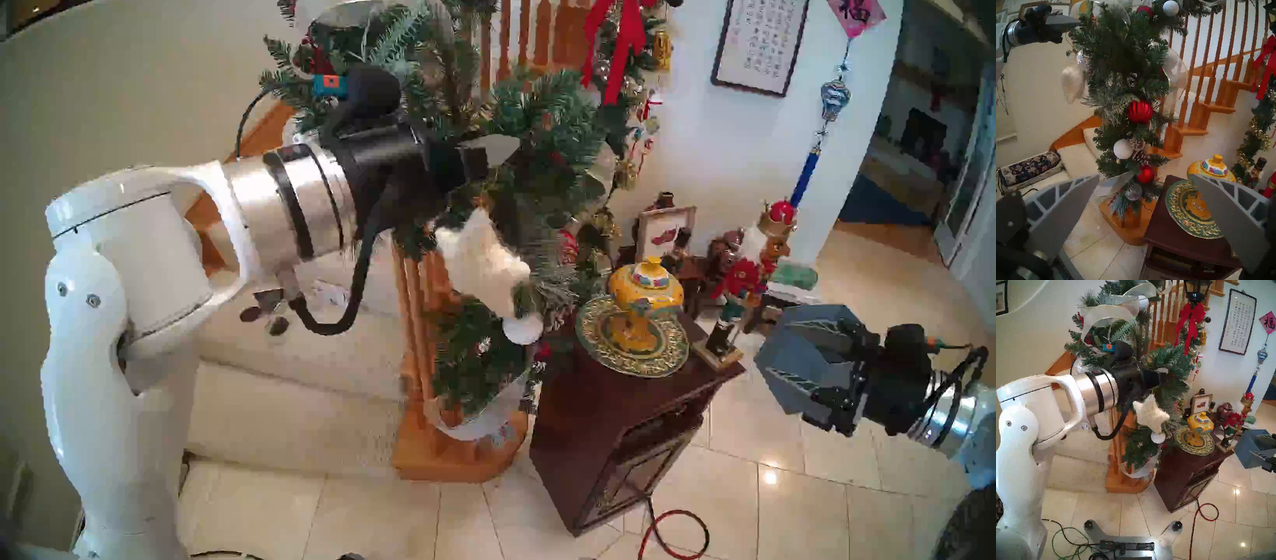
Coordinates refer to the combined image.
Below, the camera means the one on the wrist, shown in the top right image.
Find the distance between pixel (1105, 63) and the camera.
0.353 m

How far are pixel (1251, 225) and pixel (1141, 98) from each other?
0.384 m

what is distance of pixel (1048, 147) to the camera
1.677 m

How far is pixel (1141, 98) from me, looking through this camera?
0.399 m

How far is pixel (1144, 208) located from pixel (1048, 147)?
1.385 m

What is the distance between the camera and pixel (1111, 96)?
0.365 m

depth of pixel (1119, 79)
0.389 m

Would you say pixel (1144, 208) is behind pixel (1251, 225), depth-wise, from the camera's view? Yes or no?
yes

